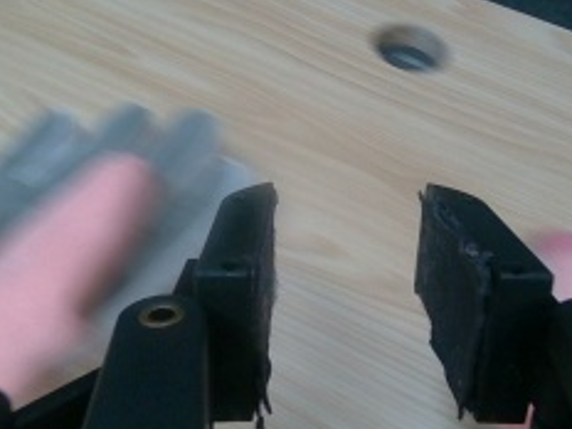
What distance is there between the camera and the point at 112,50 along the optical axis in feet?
1.05

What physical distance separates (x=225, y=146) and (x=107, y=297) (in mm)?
111

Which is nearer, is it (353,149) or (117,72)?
(353,149)

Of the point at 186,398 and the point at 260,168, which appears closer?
the point at 186,398

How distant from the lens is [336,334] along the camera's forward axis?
227mm

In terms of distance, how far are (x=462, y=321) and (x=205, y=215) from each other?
0.16 meters

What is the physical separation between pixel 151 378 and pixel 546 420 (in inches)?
2.05

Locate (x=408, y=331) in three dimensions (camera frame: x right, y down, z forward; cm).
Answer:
(5.3, 5.0, 23.0)

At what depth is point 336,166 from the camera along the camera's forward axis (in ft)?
0.92

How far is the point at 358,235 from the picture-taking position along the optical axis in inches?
10.12

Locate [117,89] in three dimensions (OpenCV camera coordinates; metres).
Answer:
(-0.095, -0.070, 0.302)

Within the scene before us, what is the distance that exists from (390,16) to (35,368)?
0.30 metres

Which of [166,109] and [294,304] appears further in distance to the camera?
[166,109]

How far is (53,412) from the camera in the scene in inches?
2.61

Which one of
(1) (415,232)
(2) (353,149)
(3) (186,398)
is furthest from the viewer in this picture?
(2) (353,149)

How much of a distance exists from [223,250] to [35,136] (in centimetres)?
20.5

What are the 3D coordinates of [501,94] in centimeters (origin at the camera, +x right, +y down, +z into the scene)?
(13.2, -7.4, 32.5)

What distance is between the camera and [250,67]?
1.054 feet

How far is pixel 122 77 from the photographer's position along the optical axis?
1.010 ft

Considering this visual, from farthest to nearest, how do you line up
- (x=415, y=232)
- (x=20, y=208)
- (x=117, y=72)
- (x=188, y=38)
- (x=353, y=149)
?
1. (x=188, y=38)
2. (x=117, y=72)
3. (x=353, y=149)
4. (x=415, y=232)
5. (x=20, y=208)

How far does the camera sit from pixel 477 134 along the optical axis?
11.95 inches

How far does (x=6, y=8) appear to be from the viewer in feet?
1.10

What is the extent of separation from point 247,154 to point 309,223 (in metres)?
0.05
